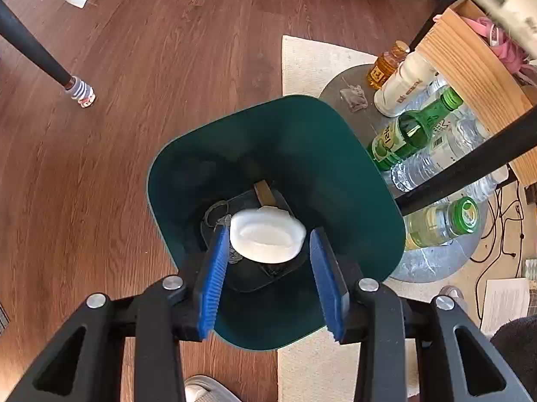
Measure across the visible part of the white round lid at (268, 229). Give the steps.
Actual size ≈ 2.9 cm
Edges: (268, 205), (268, 264)
Apparent size = 264 - 205 = 59 px
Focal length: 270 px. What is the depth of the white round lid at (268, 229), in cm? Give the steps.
Distance = focal length · actual size / apparent size = 270 · 2.9 / 59 = 13.3 cm
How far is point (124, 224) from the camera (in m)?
0.466
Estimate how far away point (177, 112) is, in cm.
57.0
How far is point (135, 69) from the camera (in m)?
0.596
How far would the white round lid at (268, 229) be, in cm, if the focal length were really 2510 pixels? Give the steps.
Distance = focal length · actual size / apparent size = 2510 · 2.9 / 59 = 123.4 cm
